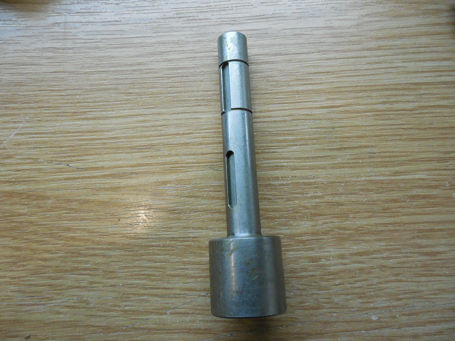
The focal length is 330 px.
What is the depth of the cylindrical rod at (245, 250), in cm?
21.1
